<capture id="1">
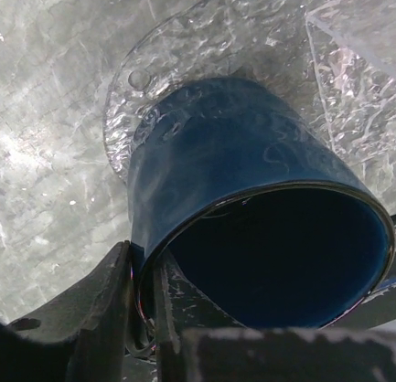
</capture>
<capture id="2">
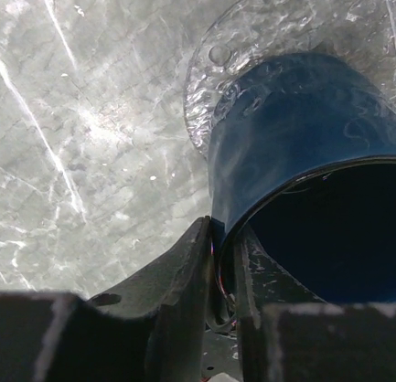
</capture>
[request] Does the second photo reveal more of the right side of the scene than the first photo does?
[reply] no
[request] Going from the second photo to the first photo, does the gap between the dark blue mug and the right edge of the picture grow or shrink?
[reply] grow
